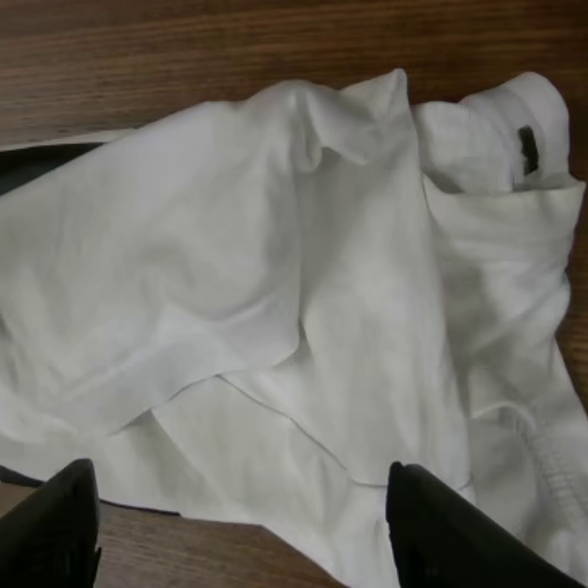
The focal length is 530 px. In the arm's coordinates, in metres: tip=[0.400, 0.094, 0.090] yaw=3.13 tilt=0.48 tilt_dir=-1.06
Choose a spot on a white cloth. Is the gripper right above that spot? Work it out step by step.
White cloth: at (286, 262)
Where the gripper would land: (315, 398)
Gap right in the image ≈ -0.008 m
Gap up in the image ≈ 0.043 m
Image right, in the arm's axes = (cos(yaw), sin(yaw)) = (cos(3.13), sin(3.13)) = (-1.000, 0.012)
Image up, in the arm's axes = (-sin(yaw), cos(yaw)) = (-0.012, -1.000)
Move = gap right × image right + gap up × image up = -0.008 × (-1.000, 0.012) + 0.043 × (-0.012, -1.000) = (0.007, -0.043) m
Target = tip + move = (0.400, 0.094) + (0.007, -0.043) = (0.407, 0.051) m
Length of the move = √(0.007² + (-0.043)²) = 0.044 m
Lined up (within 0.02 m)? 0.044 ≥ 0.02, so no
